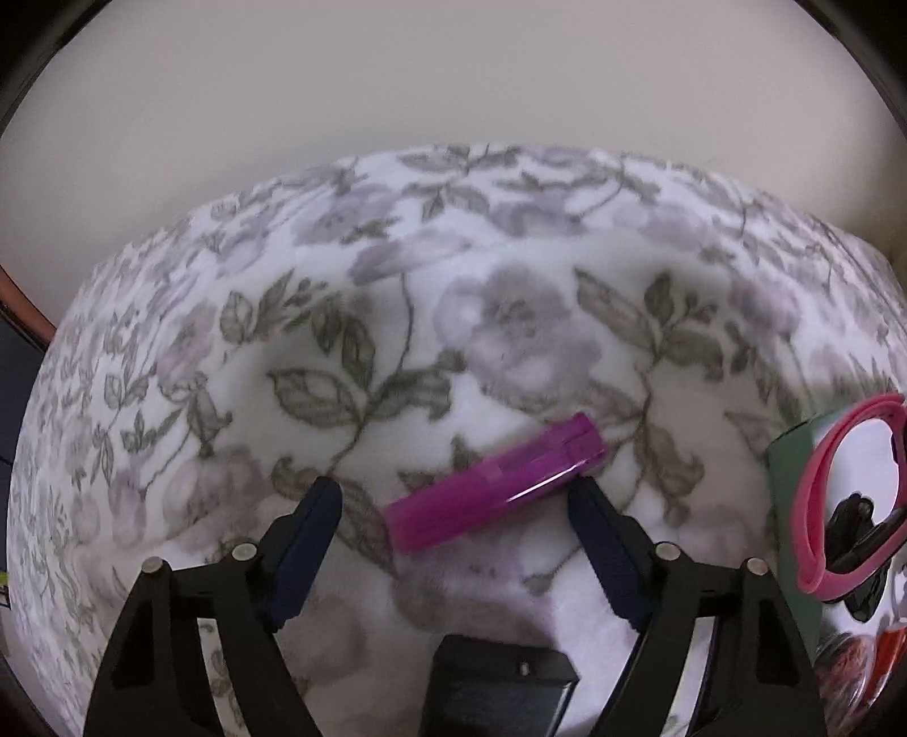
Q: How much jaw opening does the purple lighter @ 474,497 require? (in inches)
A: About 0.7 in.
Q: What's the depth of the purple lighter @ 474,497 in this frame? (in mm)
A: About 106 mm.
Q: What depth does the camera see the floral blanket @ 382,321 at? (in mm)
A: About 160 mm.
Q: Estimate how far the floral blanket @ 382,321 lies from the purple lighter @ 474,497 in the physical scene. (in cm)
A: About 9.4 cm.
